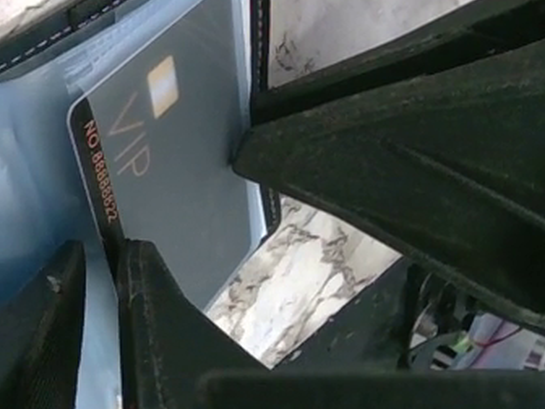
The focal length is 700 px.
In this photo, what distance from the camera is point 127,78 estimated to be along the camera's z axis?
13.3 centimetres

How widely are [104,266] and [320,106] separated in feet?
0.201

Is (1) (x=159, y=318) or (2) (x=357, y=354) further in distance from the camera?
(2) (x=357, y=354)

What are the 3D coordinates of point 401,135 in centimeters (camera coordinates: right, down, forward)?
(2.7, -1.5, 16.3)

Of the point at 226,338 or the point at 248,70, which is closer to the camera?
the point at 226,338

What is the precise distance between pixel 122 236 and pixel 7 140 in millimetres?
36

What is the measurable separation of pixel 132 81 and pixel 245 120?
0.170 ft

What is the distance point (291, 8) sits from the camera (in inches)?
7.67

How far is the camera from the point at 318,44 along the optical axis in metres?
0.214

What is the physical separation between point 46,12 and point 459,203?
0.102 metres

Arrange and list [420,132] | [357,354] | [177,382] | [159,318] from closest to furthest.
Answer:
[177,382], [159,318], [420,132], [357,354]

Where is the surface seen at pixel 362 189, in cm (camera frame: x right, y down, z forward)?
(2.0, -0.4, 17.2)

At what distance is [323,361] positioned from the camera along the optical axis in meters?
0.313

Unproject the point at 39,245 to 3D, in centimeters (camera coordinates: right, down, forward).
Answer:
(-4.6, 0.8, 13.3)

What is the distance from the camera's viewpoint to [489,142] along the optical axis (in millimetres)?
161

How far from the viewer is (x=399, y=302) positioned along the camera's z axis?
1.214 feet

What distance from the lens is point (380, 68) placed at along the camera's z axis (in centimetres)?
17.7

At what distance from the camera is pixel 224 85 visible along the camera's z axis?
0.167 meters

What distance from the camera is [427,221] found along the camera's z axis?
0.576 feet

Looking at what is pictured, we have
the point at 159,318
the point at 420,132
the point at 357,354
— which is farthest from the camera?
the point at 357,354

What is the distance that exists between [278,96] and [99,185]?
0.064 m

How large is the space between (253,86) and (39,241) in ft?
0.242

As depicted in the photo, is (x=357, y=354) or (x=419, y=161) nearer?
(x=419, y=161)
